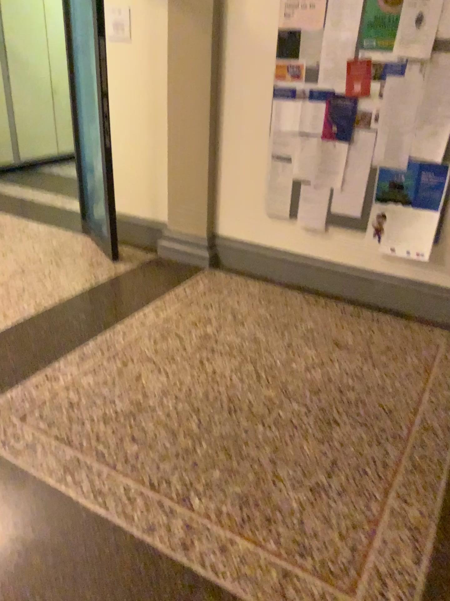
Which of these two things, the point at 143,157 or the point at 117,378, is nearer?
the point at 117,378

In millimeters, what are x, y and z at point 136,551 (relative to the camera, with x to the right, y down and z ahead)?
(-301, 880, 1710)

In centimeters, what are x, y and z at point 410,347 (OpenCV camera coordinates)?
(112, 32, 301)

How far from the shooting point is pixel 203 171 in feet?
12.1

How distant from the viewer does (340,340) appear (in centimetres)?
308

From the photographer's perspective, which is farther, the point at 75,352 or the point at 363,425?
the point at 75,352

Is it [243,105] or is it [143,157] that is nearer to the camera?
[243,105]

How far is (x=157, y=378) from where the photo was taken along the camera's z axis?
265cm

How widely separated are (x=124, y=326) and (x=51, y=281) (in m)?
0.92

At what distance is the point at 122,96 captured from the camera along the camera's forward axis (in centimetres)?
391

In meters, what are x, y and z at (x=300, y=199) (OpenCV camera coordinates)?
(0.52, -0.65, 3.45)

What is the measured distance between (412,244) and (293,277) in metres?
0.89

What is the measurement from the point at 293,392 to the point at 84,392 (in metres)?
1.06

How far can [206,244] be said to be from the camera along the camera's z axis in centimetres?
390

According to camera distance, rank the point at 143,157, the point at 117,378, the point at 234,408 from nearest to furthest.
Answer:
1. the point at 234,408
2. the point at 117,378
3. the point at 143,157

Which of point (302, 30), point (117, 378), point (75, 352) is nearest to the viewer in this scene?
point (117, 378)

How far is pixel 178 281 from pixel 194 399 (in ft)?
4.69

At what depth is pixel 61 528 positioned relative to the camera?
70.0 inches

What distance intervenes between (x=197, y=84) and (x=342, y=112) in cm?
104

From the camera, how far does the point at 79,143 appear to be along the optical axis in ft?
14.2

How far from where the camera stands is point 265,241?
3703 mm

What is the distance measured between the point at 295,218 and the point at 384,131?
82 centimetres

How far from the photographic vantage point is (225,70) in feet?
11.2
